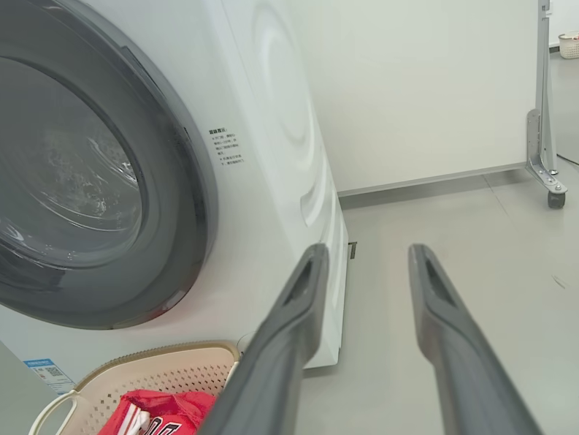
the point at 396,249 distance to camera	951 millimetres
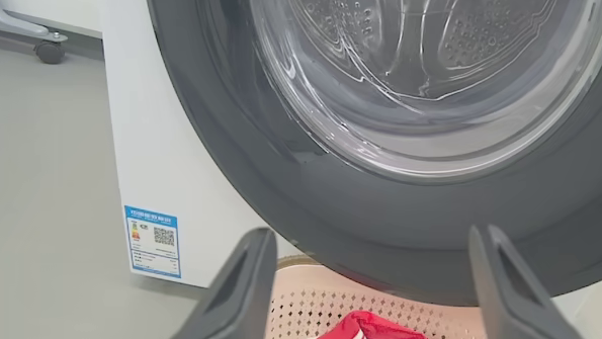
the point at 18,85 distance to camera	1054 millimetres
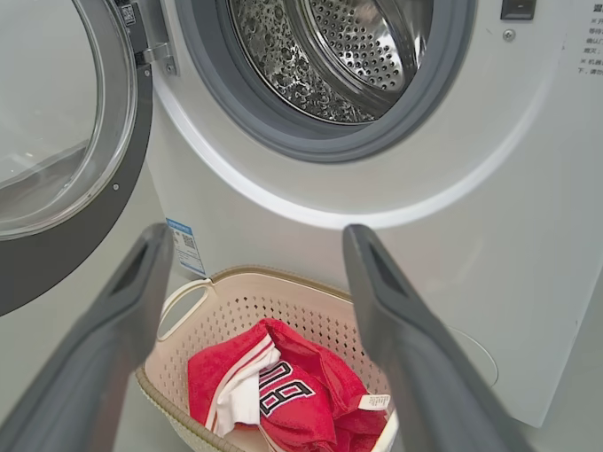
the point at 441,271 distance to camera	479 millimetres
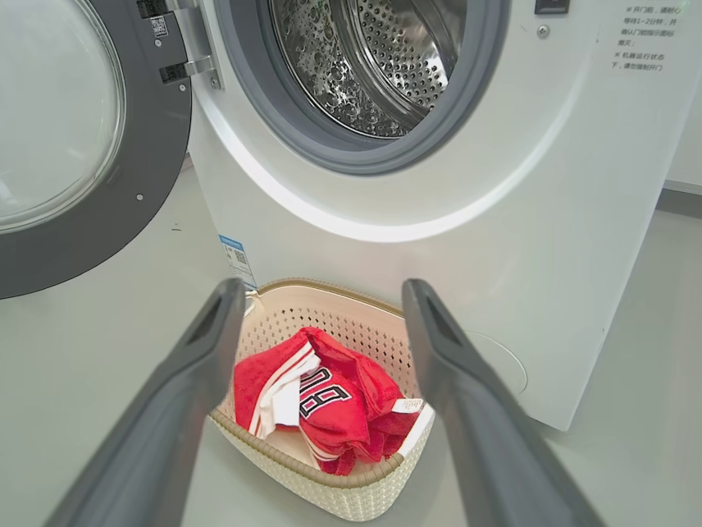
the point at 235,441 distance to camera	412 millimetres
